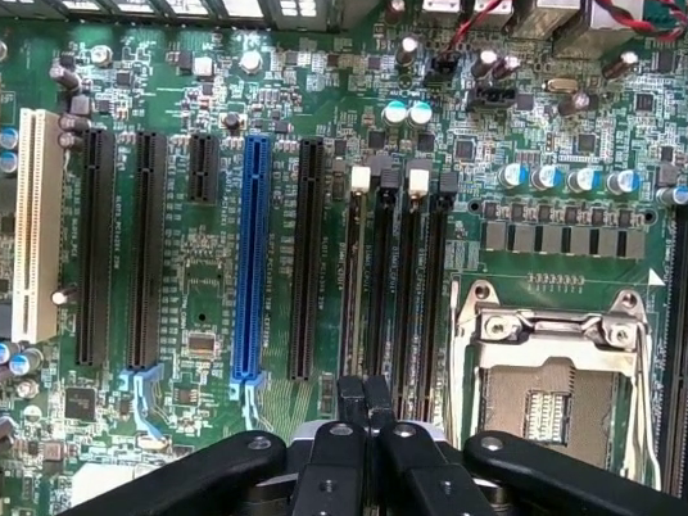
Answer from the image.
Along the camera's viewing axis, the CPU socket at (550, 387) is 19.6 cm out.
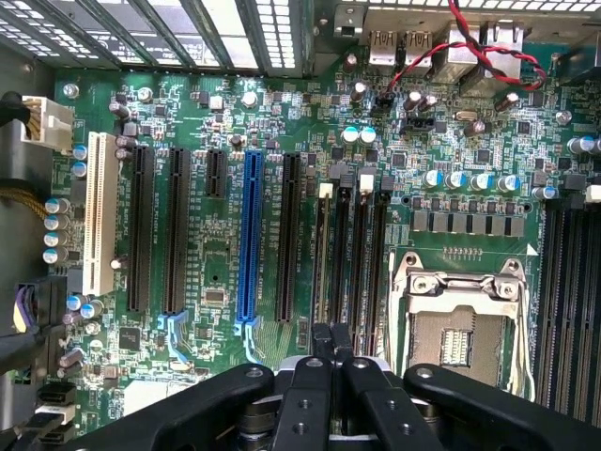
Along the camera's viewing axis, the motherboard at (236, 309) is 20.5 cm out.
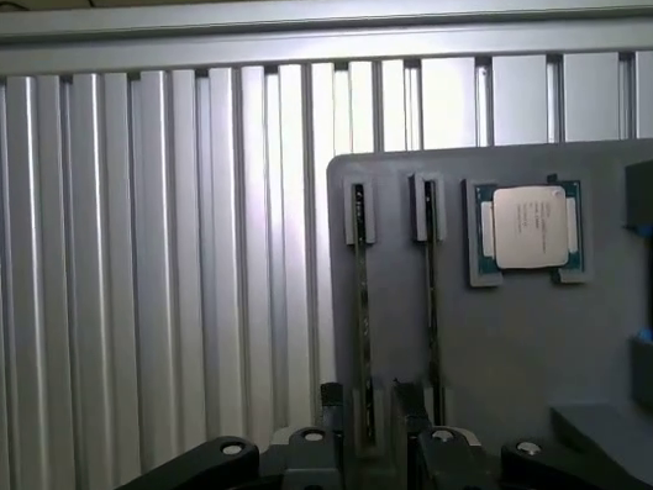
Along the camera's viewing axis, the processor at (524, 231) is 24.9 cm out.
